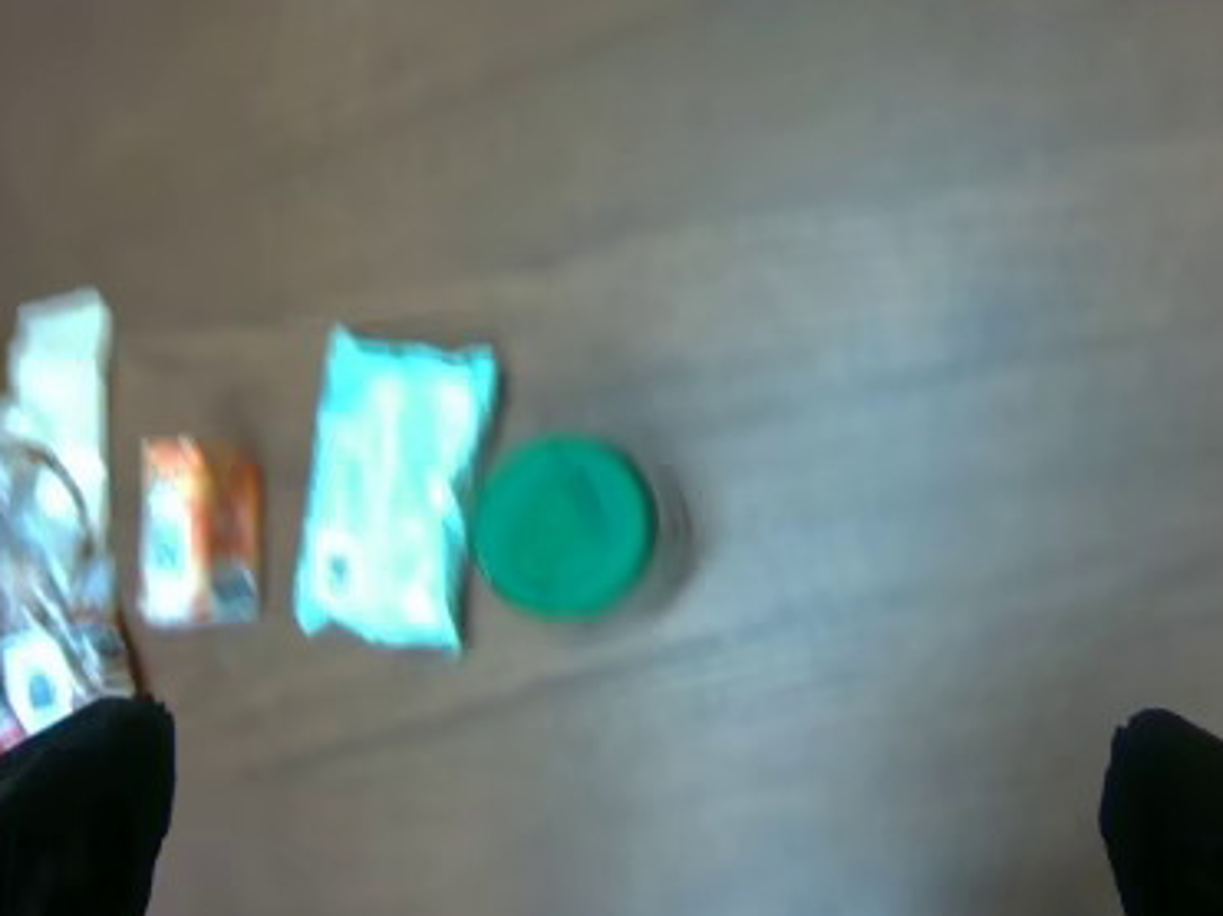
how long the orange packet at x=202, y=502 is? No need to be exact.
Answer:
roughly 8 cm
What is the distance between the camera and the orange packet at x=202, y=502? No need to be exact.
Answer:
roughly 45 cm
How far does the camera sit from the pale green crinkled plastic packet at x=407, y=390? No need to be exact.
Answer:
roughly 46 cm
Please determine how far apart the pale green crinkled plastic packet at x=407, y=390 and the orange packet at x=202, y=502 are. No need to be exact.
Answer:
roughly 10 cm
